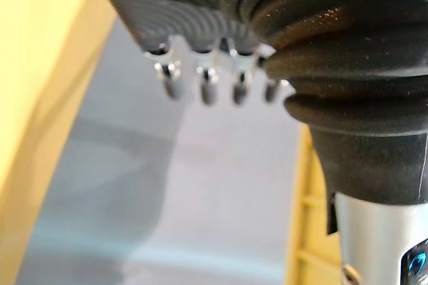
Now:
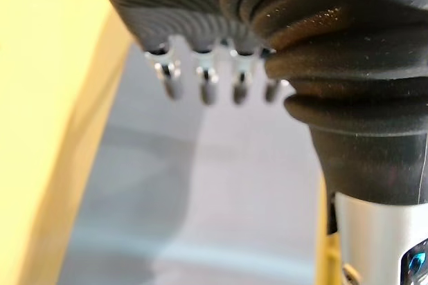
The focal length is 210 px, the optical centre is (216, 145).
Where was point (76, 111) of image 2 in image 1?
[39, 104]
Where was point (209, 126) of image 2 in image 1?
[188, 126]
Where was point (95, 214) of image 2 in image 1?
[60, 213]
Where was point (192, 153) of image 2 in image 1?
[169, 153]
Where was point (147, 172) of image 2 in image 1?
[120, 171]
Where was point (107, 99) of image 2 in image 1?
[77, 93]
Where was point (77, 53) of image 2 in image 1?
[43, 42]
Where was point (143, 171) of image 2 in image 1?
[116, 170]
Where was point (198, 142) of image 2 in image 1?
[176, 141]
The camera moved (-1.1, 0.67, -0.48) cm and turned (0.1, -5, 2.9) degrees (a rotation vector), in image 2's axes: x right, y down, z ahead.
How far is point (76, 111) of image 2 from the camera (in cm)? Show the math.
In image 1: (39, 104)
Lens distortion: small
Without the rotation = (39, 104) rotated by (-0.1, 5, -2.9) degrees = (67, 115)
Parallax in x = 67 - 76 = -9 px, too small to triangulate
Depth by eye ≈ 32.1 cm
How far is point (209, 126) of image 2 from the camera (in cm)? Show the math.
In image 1: (188, 126)
Lens distortion: small
Without the rotation = (188, 126) rotated by (-0.1, 5, -2.9) degrees = (206, 127)
Parallax in x = 206 - 209 = -3 px, too small to triangulate
Depth by eye ≈ 82.4 cm
